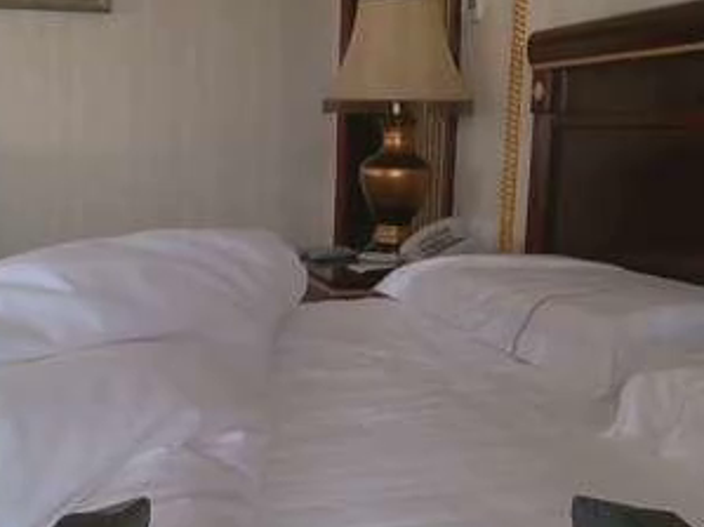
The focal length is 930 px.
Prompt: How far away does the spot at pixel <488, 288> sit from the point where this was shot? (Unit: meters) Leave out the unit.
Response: 1.73

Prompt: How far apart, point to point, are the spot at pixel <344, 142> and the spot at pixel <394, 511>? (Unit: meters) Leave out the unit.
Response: 3.01

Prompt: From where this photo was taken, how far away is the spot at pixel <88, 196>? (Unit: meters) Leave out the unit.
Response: 3.64

